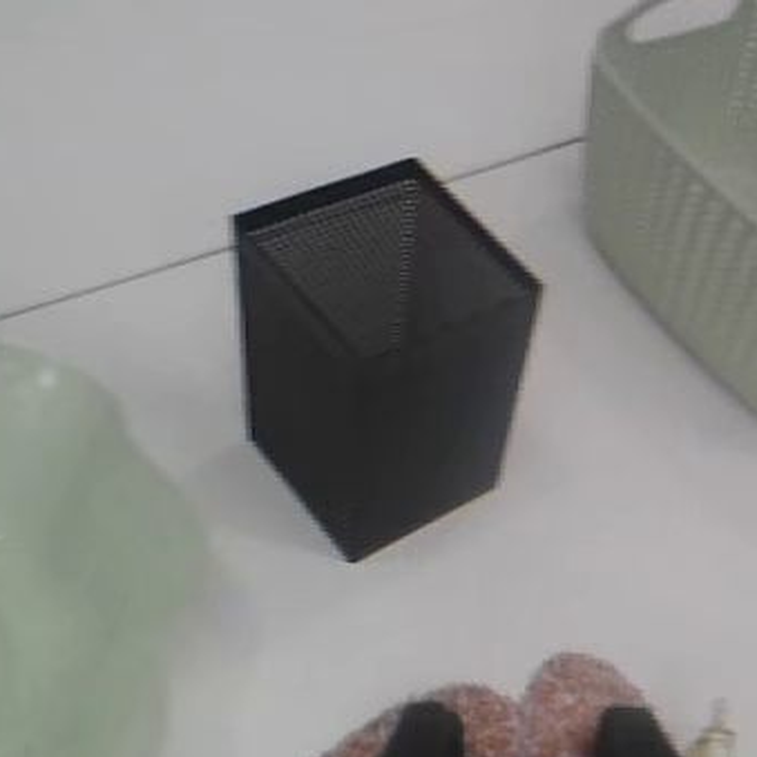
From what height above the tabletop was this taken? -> 0.34 meters
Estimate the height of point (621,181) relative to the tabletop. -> 0.05 meters
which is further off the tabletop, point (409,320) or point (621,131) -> Point (621,131)
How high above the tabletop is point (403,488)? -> 0.03 meters
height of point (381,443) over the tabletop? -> 0.07 meters
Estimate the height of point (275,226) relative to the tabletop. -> 0.10 meters
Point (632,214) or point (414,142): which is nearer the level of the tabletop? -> Point (414,142)
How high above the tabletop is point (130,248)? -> 0.00 meters
